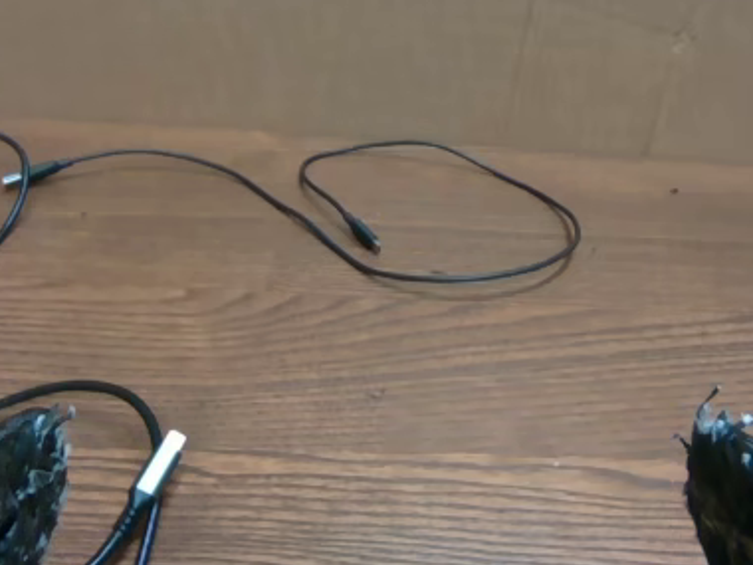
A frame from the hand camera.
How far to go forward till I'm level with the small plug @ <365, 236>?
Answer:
About 33.3 centimeters.
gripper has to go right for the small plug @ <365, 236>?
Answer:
Nope.
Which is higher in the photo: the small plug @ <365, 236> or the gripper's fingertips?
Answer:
The small plug @ <365, 236>.
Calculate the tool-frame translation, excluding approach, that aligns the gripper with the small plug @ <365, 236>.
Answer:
Left by 1.5 centimeters / down by 13.8 centimeters.
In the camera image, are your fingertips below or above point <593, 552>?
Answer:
Above.
